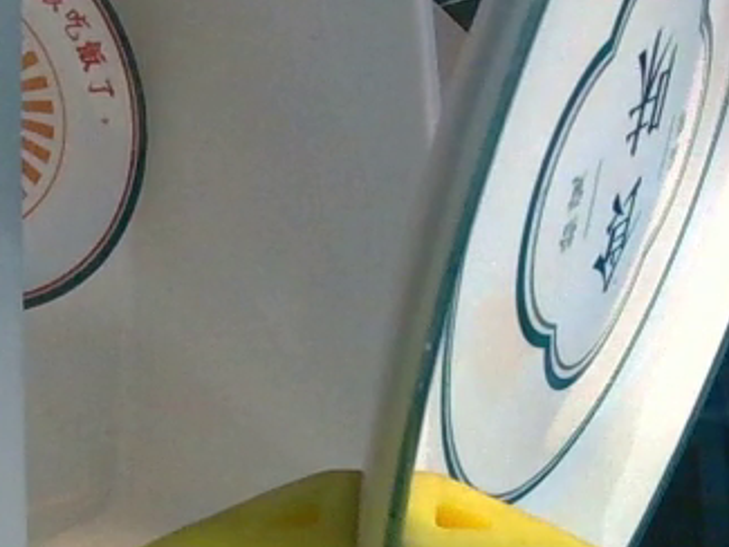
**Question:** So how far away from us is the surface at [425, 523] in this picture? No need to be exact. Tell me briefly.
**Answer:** Roughly 0.08 metres from the viewpoint.

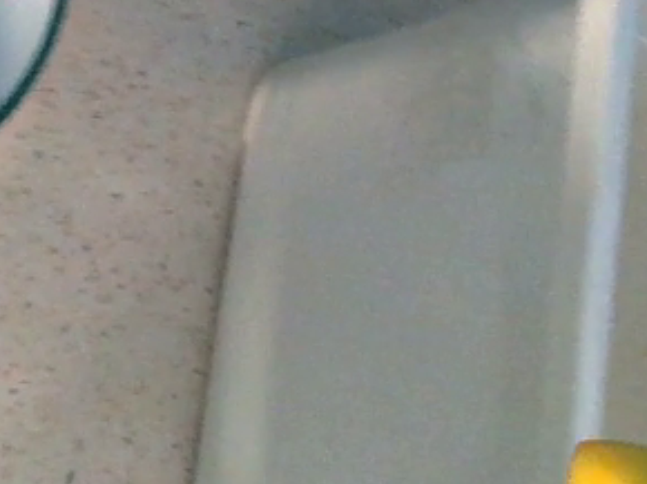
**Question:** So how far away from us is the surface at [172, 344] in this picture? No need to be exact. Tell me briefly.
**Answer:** Roughly 0.35 metres from the viewpoint.

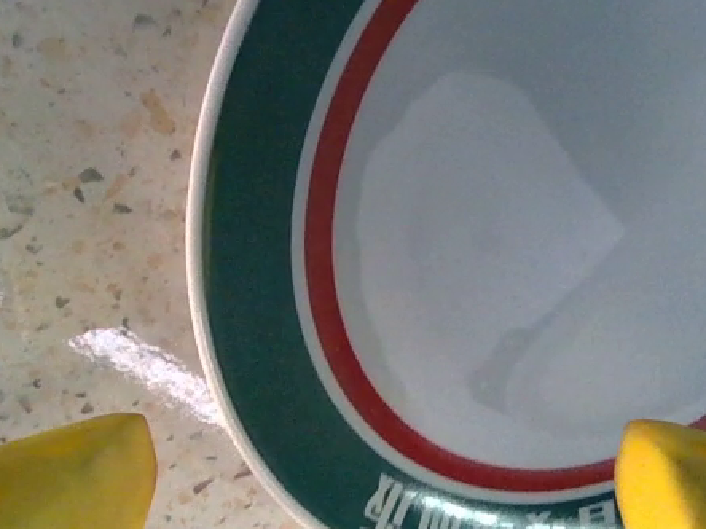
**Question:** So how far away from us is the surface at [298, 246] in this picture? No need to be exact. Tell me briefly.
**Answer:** Roughly 0.10 metres from the viewpoint.

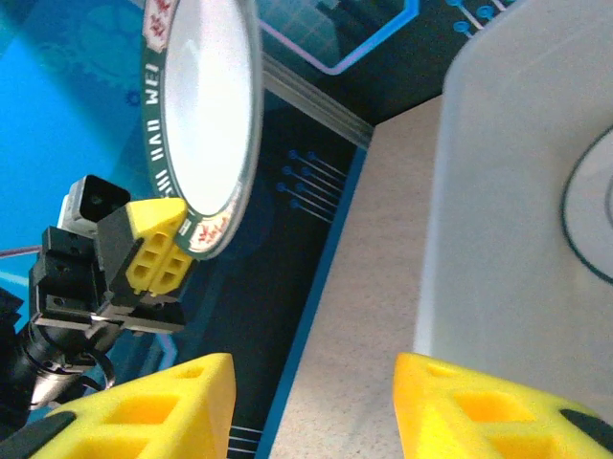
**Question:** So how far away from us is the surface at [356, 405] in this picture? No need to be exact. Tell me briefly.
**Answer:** Roughly 0.51 metres from the viewpoint.

